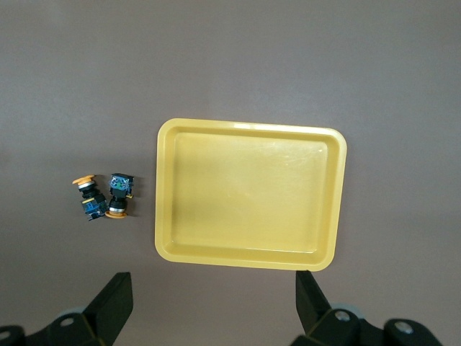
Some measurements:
Estimate the left/right move needed to align the gripper with the yellow tray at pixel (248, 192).
=> 1.8 inches to the right
What is the distance between the camera and the yellow tray?
=> about 20.7 inches
